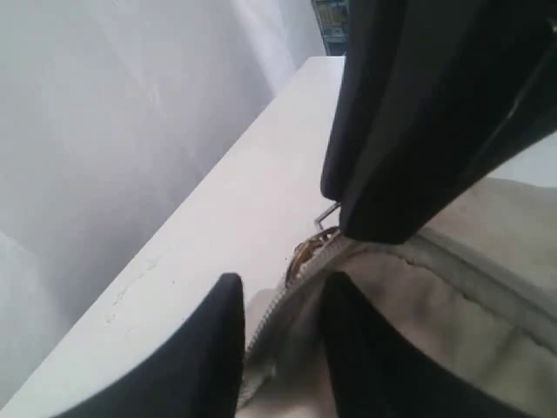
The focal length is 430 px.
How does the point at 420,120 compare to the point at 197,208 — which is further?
the point at 197,208

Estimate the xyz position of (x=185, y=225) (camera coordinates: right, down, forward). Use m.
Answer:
(-0.117, 0.046, 0.550)

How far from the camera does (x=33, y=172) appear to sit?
1.479 feet

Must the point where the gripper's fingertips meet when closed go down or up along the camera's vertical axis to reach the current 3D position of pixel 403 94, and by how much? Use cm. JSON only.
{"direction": "up", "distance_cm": 5.0}

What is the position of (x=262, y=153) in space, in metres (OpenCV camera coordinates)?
(-0.021, -0.051, 0.603)

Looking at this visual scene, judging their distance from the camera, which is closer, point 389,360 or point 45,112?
point 389,360

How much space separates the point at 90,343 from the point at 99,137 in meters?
0.23

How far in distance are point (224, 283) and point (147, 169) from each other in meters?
0.48

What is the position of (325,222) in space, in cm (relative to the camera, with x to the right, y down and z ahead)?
(5.2, 3.6, 46.3)

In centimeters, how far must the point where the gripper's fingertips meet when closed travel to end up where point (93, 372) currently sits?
39.6

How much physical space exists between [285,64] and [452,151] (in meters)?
0.68

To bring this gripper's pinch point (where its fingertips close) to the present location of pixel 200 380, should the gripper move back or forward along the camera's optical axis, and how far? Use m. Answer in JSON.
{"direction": "back", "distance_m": 0.051}

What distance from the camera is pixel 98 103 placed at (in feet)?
1.60

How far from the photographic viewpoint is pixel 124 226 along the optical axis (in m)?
0.55

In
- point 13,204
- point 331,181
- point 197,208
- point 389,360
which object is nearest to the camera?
point 389,360

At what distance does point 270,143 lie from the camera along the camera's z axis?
0.62 meters

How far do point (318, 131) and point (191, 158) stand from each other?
185mm

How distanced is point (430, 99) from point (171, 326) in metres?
0.41

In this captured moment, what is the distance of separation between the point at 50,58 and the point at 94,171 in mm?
130

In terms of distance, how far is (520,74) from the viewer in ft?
0.22

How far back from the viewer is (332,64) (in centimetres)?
72.1

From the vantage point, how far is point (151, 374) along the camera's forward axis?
0.233 feet

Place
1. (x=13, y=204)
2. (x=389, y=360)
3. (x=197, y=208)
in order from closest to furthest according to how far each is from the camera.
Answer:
(x=389, y=360), (x=13, y=204), (x=197, y=208)

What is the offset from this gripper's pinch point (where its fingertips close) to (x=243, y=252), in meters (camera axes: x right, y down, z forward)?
(-0.039, 0.037, 0.355)

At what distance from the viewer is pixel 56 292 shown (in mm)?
500

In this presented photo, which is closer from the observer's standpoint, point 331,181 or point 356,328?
point 356,328

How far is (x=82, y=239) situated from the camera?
51.1 centimetres
